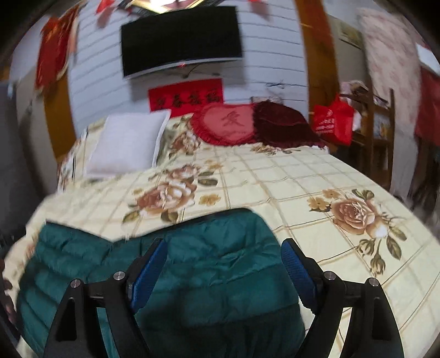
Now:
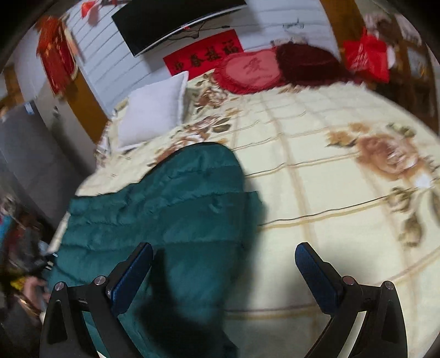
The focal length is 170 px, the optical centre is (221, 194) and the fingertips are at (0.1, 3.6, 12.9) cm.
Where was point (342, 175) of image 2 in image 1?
[326, 234]
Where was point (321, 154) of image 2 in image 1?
[308, 218]
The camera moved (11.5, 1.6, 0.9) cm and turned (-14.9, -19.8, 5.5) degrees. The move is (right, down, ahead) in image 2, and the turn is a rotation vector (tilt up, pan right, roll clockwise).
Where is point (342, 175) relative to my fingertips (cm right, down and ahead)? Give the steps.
Match in image 1: (326, 234)
Lens distortion: too large to triangulate
Estimated depth ≈ 17.8 cm
Right of the camera ≈ 15.6 cm
Down from the camera ≈ -2.5 cm
From the fingertips = (right, down, depth) − fingertips = (15.6, -2.5, 17.8) − (0.1, 3.6, 12.9) = (15.5, -6.1, 4.9) cm
Between the fingers? no
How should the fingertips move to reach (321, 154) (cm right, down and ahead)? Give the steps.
Match in image 1: (308, 218)
Lens distortion: noticeable, but triangulation still works here
Corrected for the turn = (308, 218) rotated by (14.9, 19.8, -5.5) degrees = (404, 159)
Disparity in x = 404 − 321 = 83 px
Pixels from centre = 404 − 221 = 183 px
Depth = (focal length × move right − pixels from centre × move ahead) ÷ disparity = (170 × 11.5 − 183 × 0.9) ÷ 83 = (1955 − 164.7) ÷ 83 = 1790.3 ÷ 83 = 21.6 cm
Right of the camera ≈ 14.8 cm
Down from the camera ≈ -5.9 cm
From the fingertips = (right, down, depth) − fingertips = (14.8, -5.9, 21.6) − (0.1, 3.6, 12.9) = (14.7, -9.5, 8.7) cm
Between the fingers? no
